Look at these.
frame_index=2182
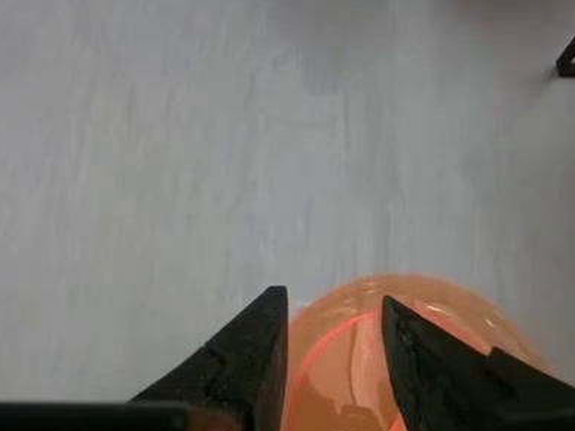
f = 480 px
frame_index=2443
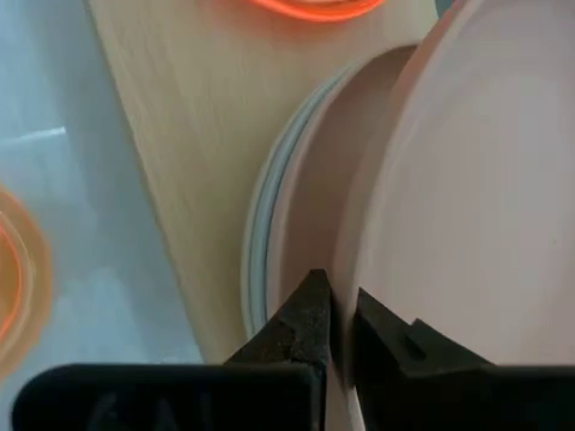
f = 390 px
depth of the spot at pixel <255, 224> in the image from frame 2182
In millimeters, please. 284
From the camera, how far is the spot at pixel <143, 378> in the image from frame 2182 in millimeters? 253
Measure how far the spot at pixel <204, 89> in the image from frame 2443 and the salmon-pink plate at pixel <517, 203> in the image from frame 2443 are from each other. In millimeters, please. 131
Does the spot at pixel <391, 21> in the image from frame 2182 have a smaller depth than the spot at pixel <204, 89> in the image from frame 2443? Nope
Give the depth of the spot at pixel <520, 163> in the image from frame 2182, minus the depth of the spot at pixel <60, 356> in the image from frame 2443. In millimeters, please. 42
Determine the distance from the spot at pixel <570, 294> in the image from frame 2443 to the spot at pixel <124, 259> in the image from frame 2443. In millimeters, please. 268
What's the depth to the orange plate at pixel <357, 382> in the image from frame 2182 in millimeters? 255
